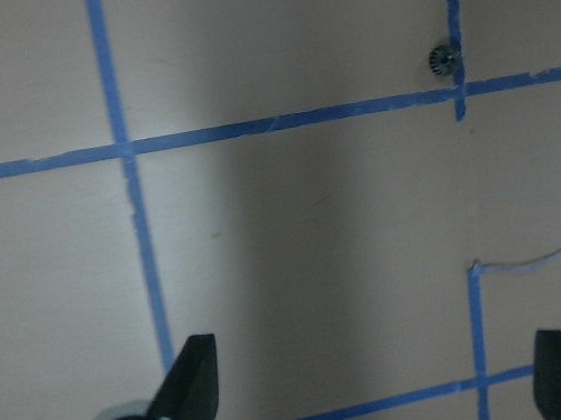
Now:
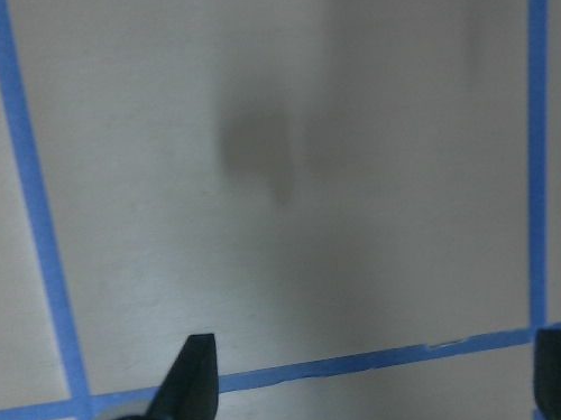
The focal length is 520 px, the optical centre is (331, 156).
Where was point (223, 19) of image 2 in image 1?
out of view
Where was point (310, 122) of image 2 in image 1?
out of view
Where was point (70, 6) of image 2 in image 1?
out of view
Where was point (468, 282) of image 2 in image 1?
[95, 102]
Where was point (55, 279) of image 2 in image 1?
out of view
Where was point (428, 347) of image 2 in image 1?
[72, 157]
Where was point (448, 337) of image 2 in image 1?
[87, 148]
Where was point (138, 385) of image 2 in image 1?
out of view
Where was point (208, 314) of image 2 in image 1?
out of view
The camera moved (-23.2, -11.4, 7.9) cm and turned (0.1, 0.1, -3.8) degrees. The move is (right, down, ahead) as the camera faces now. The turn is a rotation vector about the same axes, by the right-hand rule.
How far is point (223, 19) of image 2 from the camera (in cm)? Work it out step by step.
In image 1: out of view, so can't triangulate
Depth by eye ≈ 23.6 cm
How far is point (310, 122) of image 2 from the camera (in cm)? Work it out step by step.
In image 1: out of view, so can't triangulate
Depth by eye ≈ 25.0 cm
